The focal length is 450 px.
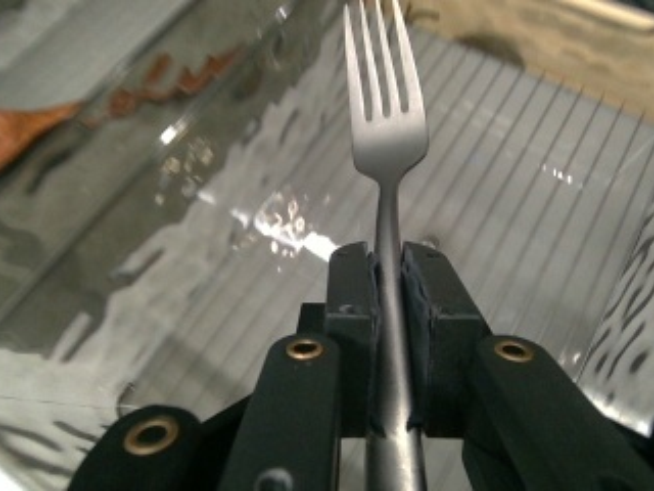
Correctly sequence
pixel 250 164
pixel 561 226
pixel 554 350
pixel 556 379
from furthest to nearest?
pixel 250 164
pixel 561 226
pixel 554 350
pixel 556 379

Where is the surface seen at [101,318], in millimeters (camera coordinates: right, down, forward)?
(-96, 31, 191)

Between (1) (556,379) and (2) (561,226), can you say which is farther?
(2) (561,226)

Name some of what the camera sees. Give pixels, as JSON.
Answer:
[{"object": "metal fork", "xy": [383, 144]}]

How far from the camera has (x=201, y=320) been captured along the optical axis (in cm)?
18.9

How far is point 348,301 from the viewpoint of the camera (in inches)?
3.20

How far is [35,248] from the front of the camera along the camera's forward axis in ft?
0.498

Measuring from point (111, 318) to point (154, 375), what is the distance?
32 millimetres

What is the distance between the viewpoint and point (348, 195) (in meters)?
0.205

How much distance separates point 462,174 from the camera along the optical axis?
20.4cm

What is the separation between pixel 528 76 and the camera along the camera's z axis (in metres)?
0.223

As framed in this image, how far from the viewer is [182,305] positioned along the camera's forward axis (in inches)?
7.56

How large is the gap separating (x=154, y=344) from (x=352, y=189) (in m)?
0.109

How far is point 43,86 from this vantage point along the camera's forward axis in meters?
0.250

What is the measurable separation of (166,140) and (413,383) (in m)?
0.143

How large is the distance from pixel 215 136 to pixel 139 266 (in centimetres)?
6.8

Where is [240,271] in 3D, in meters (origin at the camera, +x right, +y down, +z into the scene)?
(-0.038, 0.011, 0.196)

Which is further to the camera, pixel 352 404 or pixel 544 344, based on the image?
pixel 544 344
